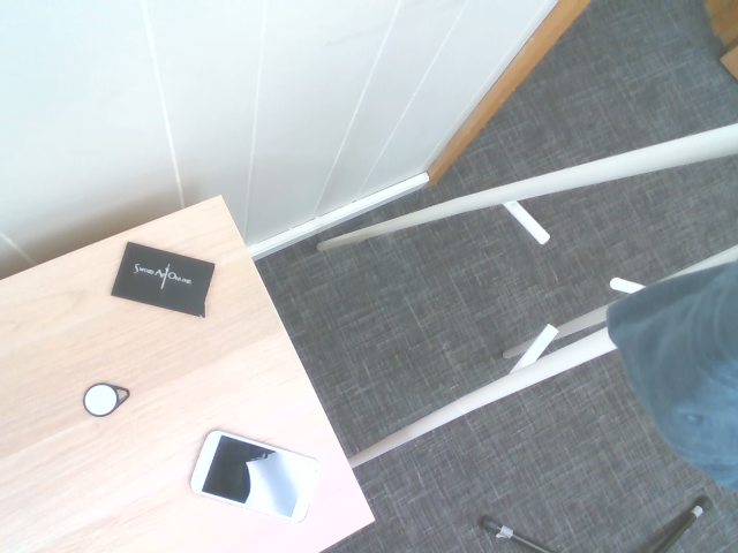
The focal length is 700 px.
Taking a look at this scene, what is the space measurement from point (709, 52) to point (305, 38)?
1492 millimetres

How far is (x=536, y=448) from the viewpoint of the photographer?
59.98 inches

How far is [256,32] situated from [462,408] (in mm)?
443

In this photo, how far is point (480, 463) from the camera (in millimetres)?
1494

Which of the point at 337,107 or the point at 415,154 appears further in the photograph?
the point at 415,154

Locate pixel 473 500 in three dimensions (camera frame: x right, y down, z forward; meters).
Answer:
(0.215, 0.486, 1.477)

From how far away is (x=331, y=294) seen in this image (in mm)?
1491

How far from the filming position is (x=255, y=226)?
4.107ft

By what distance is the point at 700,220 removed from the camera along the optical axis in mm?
1701

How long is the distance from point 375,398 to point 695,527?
30.78 inches

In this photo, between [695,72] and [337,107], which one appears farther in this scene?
[695,72]

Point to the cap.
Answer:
[684, 369]

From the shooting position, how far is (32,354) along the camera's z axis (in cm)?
72.1

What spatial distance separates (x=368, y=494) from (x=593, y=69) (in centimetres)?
112.8

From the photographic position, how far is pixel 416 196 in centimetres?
157.9

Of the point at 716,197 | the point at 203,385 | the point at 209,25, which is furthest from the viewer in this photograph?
the point at 716,197

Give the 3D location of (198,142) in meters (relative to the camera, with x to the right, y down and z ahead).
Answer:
(-0.190, -0.141, 0.772)

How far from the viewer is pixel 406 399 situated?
1486mm
